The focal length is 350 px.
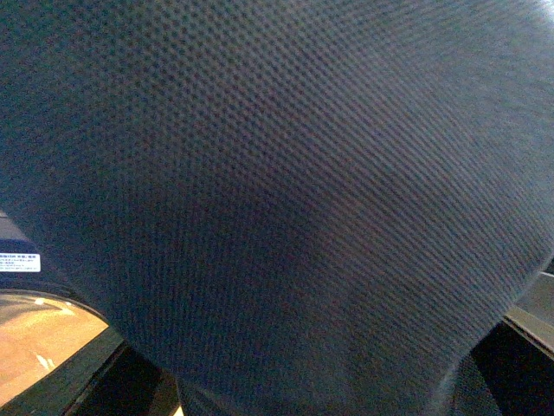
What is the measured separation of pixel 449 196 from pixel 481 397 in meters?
0.056

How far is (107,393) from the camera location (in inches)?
2.73

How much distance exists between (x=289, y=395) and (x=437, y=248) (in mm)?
39

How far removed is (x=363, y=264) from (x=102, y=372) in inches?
2.18

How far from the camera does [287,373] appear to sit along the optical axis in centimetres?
6.5

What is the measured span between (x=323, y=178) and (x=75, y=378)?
0.060 metres

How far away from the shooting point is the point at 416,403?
0.223ft

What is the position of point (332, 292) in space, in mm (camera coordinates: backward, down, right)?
(-62, 14, 10)

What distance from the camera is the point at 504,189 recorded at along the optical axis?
61 millimetres

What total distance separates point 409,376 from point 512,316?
0.105 feet

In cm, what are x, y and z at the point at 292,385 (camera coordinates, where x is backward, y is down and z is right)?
(-6.5, 3.3, 0.3)

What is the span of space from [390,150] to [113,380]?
0.232ft

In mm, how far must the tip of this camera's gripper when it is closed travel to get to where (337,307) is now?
38

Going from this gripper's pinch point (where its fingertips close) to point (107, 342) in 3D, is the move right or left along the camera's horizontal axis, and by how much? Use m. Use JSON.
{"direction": "left", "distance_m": 0.045}

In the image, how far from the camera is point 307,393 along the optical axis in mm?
67

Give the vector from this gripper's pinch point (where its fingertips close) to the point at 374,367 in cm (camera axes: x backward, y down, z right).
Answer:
(3.6, 0.7, 1.0)

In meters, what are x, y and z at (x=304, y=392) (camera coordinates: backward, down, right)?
(-0.066, 0.035, 0.005)

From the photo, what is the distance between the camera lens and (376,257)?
6.1cm

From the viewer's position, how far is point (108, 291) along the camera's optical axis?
0.063m

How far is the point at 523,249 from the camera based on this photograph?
6.3cm

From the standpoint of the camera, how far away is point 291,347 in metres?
0.063
